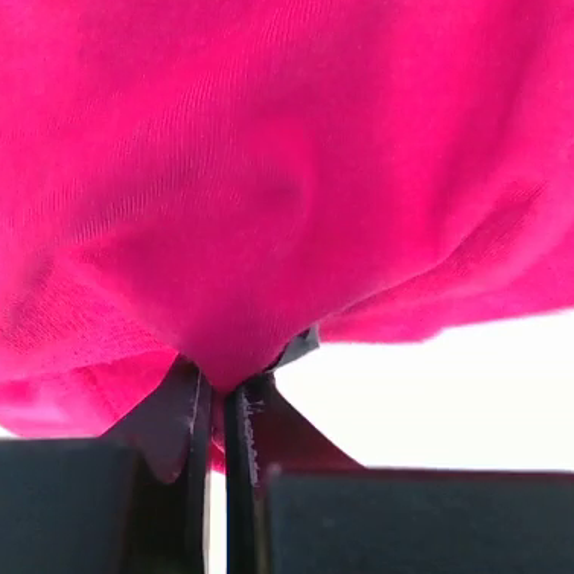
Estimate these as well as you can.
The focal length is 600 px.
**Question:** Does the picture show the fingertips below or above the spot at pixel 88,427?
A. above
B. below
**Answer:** A

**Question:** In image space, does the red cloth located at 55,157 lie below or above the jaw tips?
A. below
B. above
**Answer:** B

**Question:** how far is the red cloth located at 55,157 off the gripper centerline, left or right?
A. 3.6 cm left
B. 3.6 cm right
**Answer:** A

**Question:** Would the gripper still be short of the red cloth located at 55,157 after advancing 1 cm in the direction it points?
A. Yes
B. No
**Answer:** A

